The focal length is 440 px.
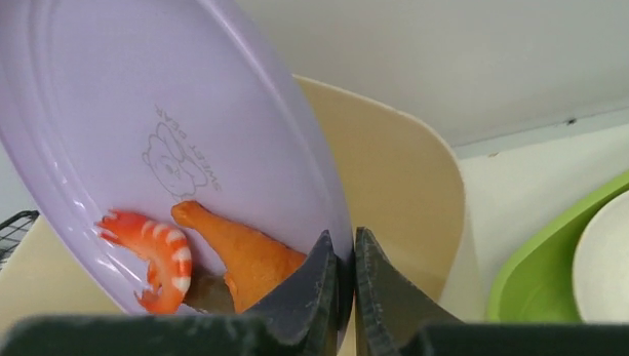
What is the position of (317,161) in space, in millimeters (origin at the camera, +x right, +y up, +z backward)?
(1, 4, -114)

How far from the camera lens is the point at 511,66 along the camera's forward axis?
367 millimetres

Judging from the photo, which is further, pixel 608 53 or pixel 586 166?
pixel 586 166

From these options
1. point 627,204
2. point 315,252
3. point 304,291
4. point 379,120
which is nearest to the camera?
point 304,291

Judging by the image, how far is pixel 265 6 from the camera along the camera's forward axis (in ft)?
1.047

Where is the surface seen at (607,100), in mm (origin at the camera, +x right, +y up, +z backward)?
(278, 74, -397)

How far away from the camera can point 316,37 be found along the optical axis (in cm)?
34.5

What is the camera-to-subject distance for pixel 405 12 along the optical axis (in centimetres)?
32.5

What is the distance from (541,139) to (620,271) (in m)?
0.146

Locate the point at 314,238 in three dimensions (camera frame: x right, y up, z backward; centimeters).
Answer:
(0.0, -2.1, -15.1)

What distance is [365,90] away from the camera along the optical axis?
1.300ft

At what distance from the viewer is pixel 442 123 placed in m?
0.433

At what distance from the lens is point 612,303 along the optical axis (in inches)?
12.66

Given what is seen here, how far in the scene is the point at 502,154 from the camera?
42.6cm

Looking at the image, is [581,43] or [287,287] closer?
[287,287]

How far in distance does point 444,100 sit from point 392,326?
365 mm

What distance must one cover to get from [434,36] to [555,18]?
93mm

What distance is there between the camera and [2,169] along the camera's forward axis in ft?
1.671

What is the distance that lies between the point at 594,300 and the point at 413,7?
251mm

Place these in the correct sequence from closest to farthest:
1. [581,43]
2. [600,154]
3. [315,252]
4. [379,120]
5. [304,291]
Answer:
1. [304,291]
2. [315,252]
3. [379,120]
4. [581,43]
5. [600,154]

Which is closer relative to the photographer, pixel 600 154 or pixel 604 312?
pixel 604 312

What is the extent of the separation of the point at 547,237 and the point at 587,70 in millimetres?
167

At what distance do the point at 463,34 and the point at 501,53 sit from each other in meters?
0.042
